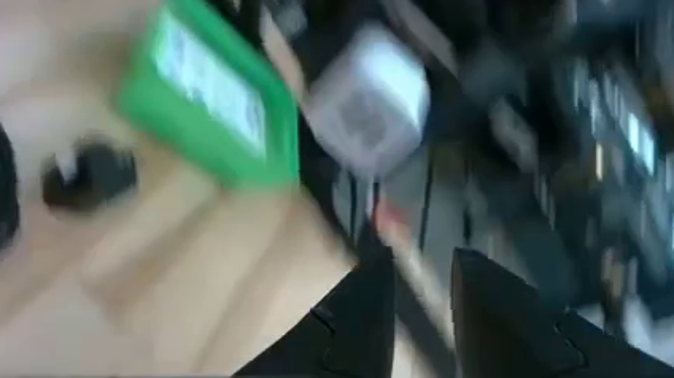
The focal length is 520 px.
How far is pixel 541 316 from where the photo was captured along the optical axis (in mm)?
71

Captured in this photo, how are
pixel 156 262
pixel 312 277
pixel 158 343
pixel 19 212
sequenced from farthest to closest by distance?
1. pixel 312 277
2. pixel 156 262
3. pixel 158 343
4. pixel 19 212

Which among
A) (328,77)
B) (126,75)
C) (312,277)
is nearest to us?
(328,77)

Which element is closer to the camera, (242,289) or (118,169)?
(118,169)

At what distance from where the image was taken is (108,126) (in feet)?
1.188

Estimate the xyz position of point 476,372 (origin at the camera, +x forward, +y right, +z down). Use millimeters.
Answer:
(84, 23, 30)

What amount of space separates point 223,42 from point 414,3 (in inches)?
9.84

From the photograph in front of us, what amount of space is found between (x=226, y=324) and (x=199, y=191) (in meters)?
0.106

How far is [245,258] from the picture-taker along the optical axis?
1.411 ft

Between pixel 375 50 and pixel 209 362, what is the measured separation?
0.251 metres

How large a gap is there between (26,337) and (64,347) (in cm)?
1.9

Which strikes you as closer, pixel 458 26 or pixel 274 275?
pixel 458 26

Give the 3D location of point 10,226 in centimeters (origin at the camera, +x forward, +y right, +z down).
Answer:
(26.5, -15.8, 1.8)

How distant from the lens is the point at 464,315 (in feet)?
0.289

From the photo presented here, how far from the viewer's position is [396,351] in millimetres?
595

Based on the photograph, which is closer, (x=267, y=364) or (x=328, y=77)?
(x=267, y=364)

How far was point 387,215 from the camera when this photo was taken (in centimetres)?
65.2

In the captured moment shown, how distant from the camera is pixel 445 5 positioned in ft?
0.763

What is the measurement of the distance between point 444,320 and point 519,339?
2.259 ft

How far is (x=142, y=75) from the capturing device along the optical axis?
13.83 inches

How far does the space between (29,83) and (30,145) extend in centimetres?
4.3

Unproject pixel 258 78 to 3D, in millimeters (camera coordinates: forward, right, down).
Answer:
(473, -69, -99)

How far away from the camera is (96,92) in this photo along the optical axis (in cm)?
36.6
